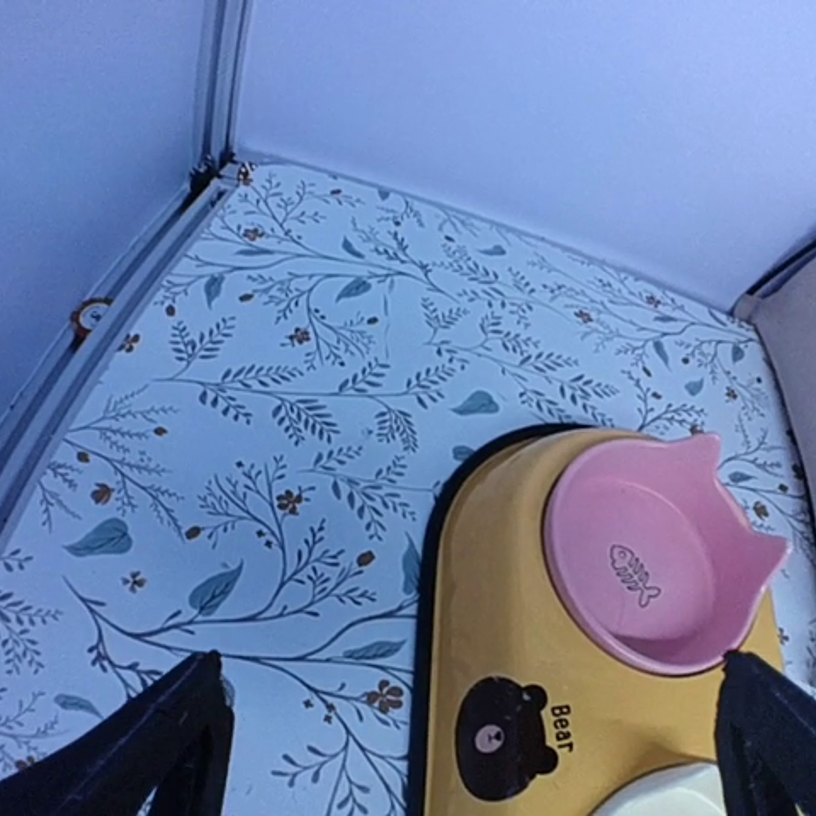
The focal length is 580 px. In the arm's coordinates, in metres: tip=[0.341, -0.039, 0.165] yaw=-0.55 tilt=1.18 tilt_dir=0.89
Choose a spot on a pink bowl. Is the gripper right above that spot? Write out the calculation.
Pink bowl: at (658, 565)
Spot straight below the gripper: (350, 760)
Gap right in the picture ≈ 0.152 m
Gap up in the picture ≈ 0.105 m
Picture right, in the arm's axes = (cos(yaw), sin(yaw)) = (cos(-0.55), sin(-0.55)) = (0.853, -0.523)
Picture up, in the arm's axes = (-sin(yaw), cos(yaw)) = (0.523, 0.853)
Move = gap right × picture right + gap up × picture up = 0.152 × (0.853, -0.523) + 0.105 × (0.523, 0.853) = (0.185, 0.010) m
Goal = tip + move = (0.341, -0.039) + (0.185, 0.010) = (0.526, -0.029) m
Length of the move = √(0.185² + 0.010²) = 0.185 m
Lined up (within 0.02 m)? 0.185 ≥ 0.02, so no
